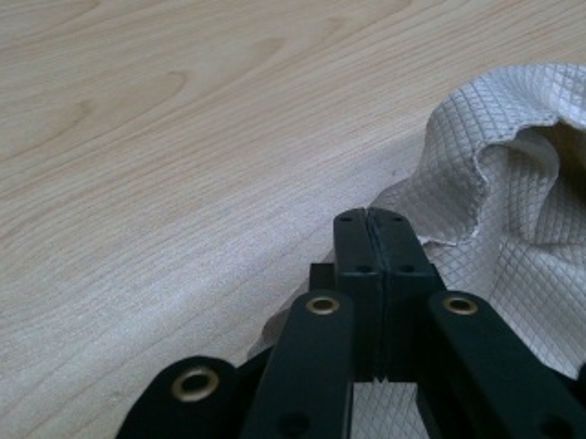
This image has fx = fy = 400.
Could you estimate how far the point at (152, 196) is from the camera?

~156 millimeters.

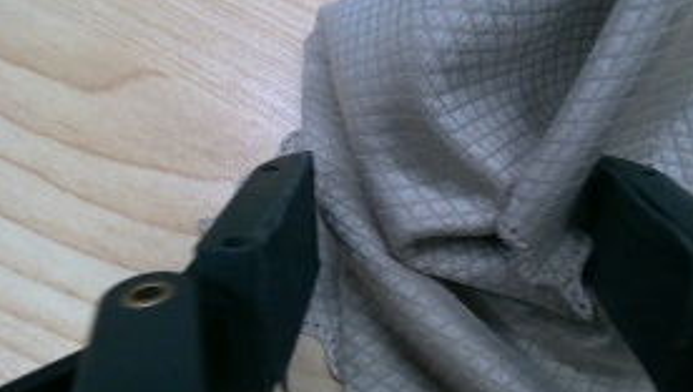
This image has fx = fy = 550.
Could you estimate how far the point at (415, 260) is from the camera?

~93 millimeters.

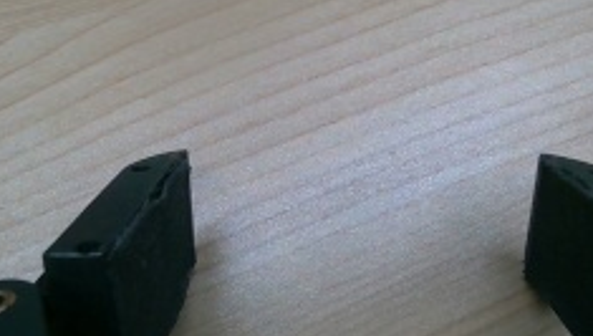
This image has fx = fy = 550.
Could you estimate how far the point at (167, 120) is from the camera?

~122 millimeters.

